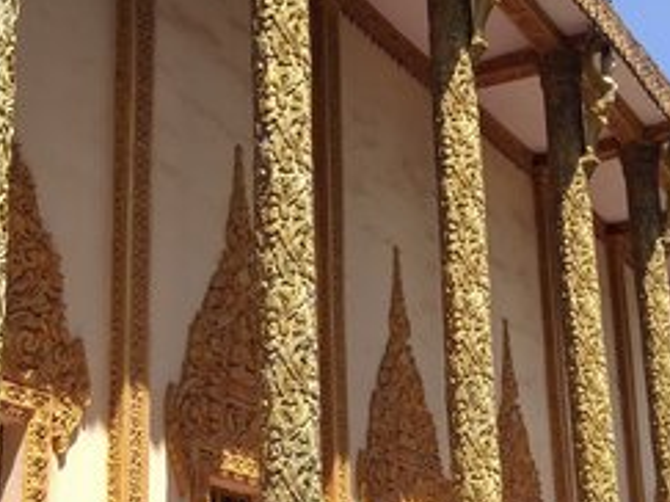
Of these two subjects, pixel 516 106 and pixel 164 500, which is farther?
pixel 516 106

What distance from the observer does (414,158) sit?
43.3ft

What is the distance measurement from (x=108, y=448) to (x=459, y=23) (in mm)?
4138

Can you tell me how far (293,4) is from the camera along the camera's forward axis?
25.2 ft

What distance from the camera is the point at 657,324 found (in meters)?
12.7

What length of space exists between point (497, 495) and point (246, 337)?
6.95ft

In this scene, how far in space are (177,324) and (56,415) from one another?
1488 mm

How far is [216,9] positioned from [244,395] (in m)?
3.07

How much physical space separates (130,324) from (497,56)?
590 centimetres

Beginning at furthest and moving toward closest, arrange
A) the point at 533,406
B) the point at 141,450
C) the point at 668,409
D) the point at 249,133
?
1. the point at 533,406
2. the point at 668,409
3. the point at 249,133
4. the point at 141,450

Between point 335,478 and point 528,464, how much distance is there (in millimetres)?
4363

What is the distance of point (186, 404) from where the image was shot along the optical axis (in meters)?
8.73

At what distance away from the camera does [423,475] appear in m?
11.6

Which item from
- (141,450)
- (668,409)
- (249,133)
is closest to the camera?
(141,450)

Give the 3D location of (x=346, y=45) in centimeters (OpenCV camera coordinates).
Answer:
(10, -191, 1233)

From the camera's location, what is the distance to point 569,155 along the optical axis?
1164 cm

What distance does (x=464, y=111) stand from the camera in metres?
9.56

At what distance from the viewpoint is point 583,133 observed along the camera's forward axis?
39.1 feet

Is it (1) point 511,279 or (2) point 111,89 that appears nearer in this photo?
(2) point 111,89

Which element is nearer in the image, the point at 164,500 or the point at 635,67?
the point at 164,500

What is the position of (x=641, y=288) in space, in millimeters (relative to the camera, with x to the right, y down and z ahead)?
(3016, 375, 13056)

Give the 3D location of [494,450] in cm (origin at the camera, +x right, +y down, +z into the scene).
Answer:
(107, 134, 878)

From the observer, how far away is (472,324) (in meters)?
8.99
